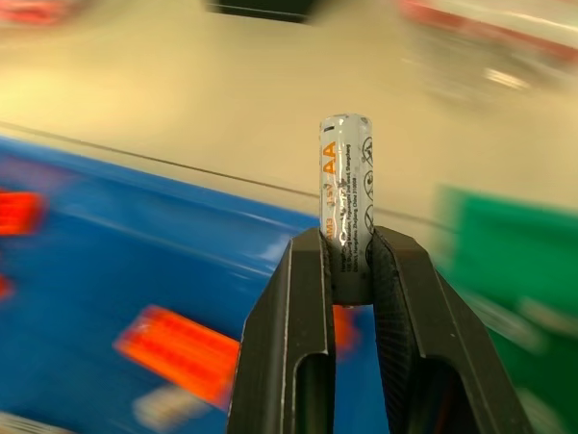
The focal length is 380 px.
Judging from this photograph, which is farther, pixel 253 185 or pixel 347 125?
pixel 253 185

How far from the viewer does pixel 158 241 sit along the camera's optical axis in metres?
0.240

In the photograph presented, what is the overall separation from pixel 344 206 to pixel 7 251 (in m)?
0.259

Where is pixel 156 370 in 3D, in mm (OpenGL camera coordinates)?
(-67, -78, -191)

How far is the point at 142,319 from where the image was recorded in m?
0.208

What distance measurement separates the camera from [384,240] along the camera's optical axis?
0.271 feet

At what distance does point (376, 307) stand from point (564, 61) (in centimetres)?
29.5

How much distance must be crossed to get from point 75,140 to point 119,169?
0.350 feet

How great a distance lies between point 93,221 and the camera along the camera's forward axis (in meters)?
0.256

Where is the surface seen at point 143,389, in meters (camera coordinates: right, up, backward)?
(-0.072, -0.086, -0.188)

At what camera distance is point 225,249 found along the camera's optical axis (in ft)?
0.734

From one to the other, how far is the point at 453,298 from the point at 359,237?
27mm

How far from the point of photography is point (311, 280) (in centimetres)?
6.9

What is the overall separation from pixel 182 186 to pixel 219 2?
26.0cm

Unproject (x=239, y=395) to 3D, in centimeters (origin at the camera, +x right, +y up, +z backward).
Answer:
(-0.7, -2.6, -5.5)

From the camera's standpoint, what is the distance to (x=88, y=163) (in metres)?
0.241

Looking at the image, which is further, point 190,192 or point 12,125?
point 12,125

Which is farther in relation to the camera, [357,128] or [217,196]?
[217,196]

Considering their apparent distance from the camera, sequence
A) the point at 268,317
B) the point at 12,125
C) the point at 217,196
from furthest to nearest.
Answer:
1. the point at 12,125
2. the point at 217,196
3. the point at 268,317

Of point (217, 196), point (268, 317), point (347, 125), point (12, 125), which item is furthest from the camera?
point (12, 125)

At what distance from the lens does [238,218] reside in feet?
0.660

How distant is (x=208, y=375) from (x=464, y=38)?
294mm

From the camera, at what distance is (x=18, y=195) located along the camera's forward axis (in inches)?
10.72
